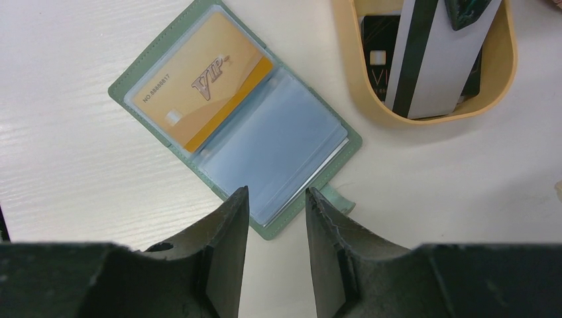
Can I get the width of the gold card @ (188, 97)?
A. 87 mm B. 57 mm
B. 57 mm
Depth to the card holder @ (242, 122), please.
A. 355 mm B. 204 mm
B. 204 mm
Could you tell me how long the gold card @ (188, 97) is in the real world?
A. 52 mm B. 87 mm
B. 87 mm
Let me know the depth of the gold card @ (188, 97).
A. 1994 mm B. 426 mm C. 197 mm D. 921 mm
C. 197 mm
